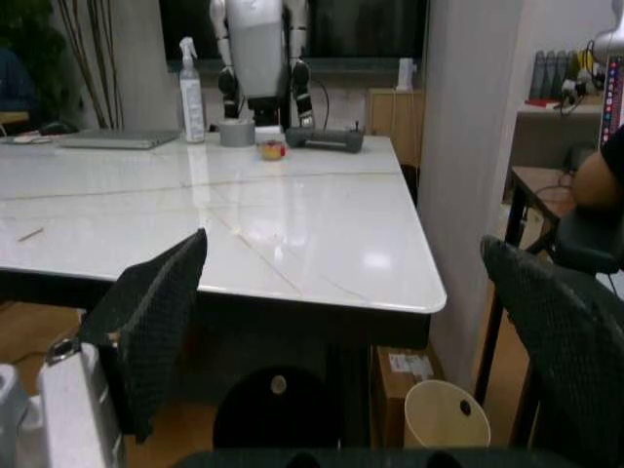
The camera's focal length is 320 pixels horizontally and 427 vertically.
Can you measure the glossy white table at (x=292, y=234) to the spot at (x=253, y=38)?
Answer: roughly 83.2 cm
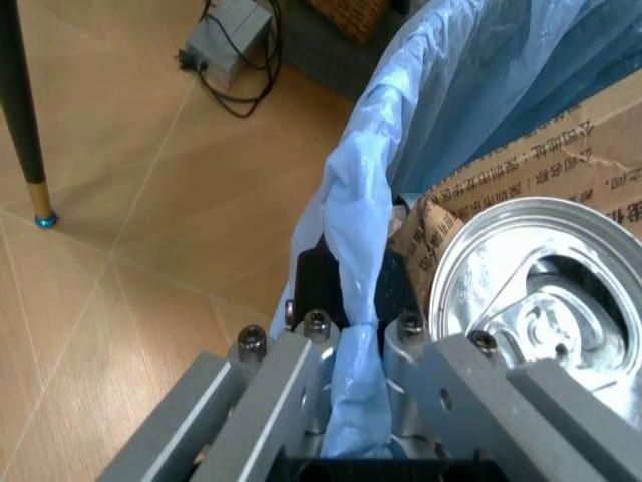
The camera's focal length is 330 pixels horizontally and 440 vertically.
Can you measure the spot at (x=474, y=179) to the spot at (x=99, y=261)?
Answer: roughly 68.9 cm
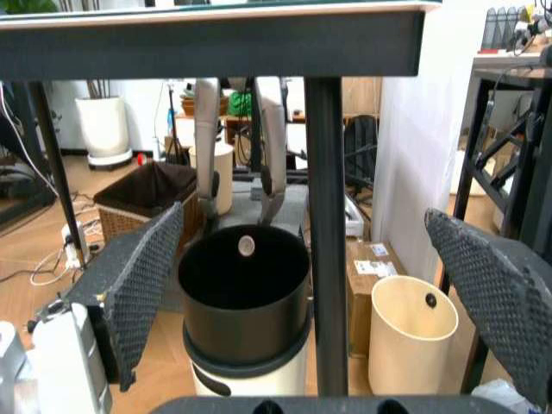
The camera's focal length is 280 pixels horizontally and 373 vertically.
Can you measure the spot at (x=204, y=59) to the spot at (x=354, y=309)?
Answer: roughly 82.2 cm
